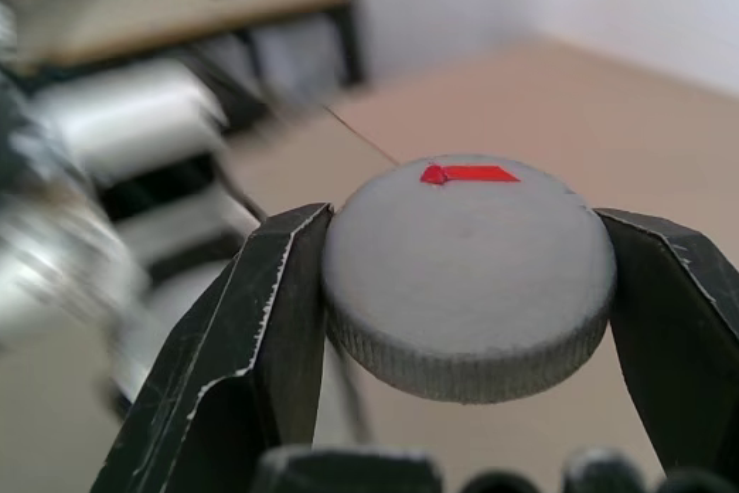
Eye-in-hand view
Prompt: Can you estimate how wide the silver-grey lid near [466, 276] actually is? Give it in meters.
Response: roughly 0.044 meters

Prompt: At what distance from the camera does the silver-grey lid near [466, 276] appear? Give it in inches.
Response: roughly 3.3 inches

